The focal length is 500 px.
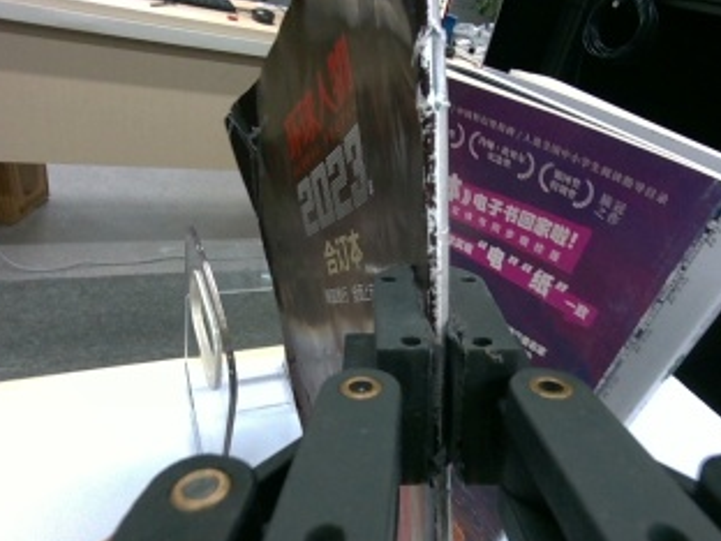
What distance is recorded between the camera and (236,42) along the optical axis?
4.335 ft

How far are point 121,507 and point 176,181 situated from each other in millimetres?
2006

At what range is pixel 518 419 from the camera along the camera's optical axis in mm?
67

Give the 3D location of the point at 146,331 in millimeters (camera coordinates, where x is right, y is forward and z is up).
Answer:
(-575, 1375, -165)

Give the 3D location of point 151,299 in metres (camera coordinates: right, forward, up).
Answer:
(-0.607, 1.485, -0.084)

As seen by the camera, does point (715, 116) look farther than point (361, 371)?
Yes

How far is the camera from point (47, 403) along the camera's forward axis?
0.362 meters

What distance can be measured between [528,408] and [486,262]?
0.220 m

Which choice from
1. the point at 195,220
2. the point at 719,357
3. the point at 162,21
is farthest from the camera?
the point at 195,220

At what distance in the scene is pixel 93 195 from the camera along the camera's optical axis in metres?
1.912

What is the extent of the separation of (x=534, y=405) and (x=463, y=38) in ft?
6.730

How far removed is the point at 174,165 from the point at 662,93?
1310 mm

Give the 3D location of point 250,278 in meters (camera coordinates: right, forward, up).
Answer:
(-0.360, 1.676, -0.027)

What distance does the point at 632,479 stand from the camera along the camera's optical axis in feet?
0.173

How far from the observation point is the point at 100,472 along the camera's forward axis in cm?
32.6

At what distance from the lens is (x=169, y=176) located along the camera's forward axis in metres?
2.171

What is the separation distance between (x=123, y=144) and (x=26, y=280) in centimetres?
47.3

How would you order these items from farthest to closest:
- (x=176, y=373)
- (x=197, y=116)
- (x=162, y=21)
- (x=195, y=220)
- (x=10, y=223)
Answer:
(x=195, y=220), (x=10, y=223), (x=197, y=116), (x=162, y=21), (x=176, y=373)

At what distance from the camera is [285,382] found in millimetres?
418

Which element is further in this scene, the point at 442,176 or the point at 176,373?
the point at 176,373

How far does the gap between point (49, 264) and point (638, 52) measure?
1692mm

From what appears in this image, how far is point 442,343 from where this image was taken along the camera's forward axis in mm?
87

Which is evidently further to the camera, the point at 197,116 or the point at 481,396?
the point at 197,116
